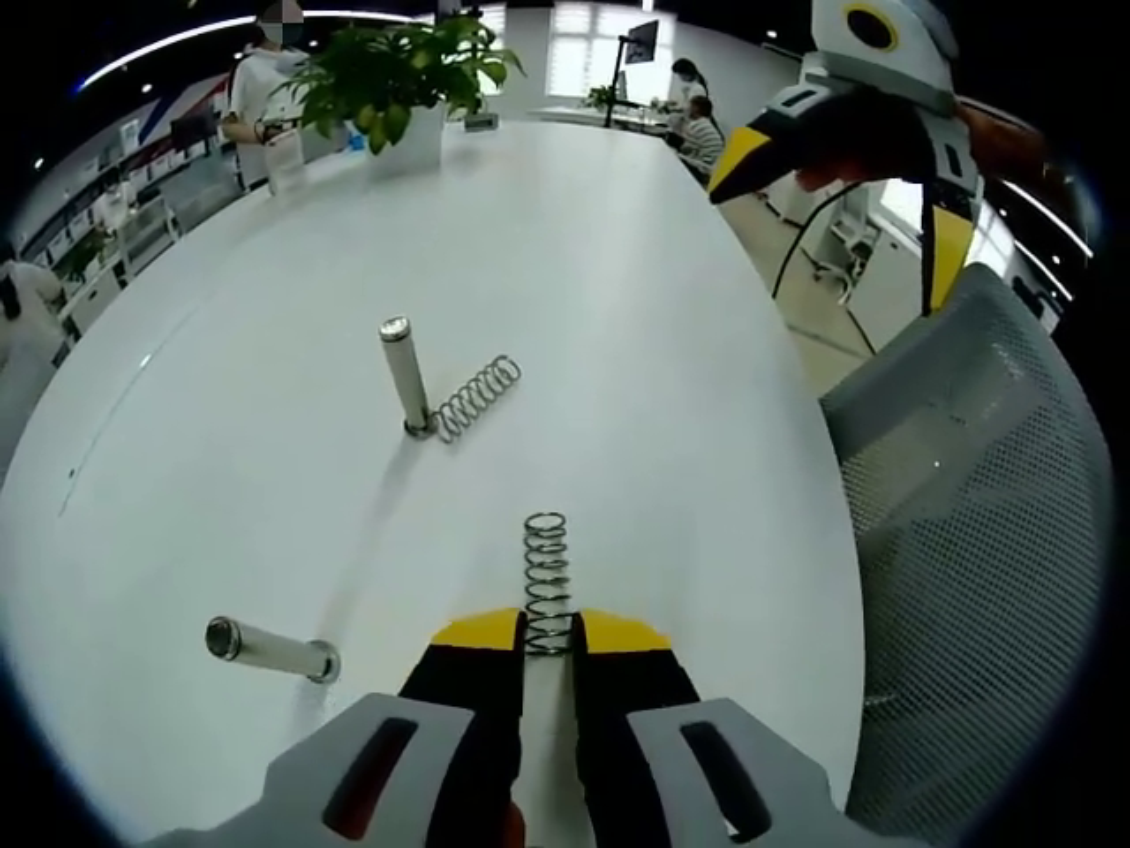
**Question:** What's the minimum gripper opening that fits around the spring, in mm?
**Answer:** 17 mm.

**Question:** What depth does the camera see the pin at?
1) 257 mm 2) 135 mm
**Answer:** 2

